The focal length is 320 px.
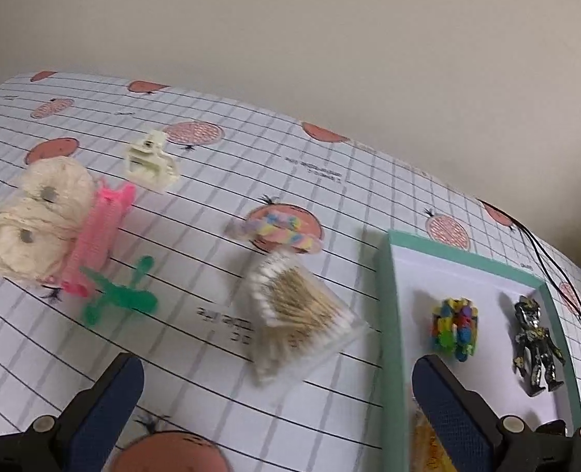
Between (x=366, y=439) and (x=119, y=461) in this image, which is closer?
(x=119, y=461)

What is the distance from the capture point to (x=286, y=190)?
1.046 ft

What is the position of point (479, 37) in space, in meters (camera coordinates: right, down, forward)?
(0.264, -0.284, 0.321)

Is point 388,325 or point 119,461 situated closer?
point 119,461

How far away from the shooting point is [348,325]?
0.667 ft

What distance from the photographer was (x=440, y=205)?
380 millimetres

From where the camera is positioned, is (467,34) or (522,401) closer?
(522,401)

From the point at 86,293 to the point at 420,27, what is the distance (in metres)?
0.48

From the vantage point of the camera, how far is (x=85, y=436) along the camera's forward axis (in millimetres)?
55

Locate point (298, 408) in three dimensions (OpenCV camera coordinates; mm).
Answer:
(6, 106, 176)

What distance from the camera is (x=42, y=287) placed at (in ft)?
0.60

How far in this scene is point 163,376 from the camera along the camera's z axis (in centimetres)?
16.9

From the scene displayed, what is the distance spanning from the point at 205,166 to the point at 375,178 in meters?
0.20

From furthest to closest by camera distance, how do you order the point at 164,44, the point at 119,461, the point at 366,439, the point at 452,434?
the point at 164,44 > the point at 366,439 > the point at 119,461 > the point at 452,434

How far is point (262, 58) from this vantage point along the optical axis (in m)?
0.43

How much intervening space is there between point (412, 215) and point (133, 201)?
293 millimetres

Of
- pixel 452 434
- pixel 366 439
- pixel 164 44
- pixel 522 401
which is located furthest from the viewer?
pixel 164 44

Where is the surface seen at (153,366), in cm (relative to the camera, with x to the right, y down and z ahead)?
(-8.5, 8.0, 17.2)

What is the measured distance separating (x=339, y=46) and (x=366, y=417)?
44.5cm

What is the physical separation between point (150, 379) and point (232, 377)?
52 mm

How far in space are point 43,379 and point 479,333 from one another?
0.35m

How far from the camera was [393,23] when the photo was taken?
0.35m

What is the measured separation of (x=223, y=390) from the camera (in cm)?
17.4
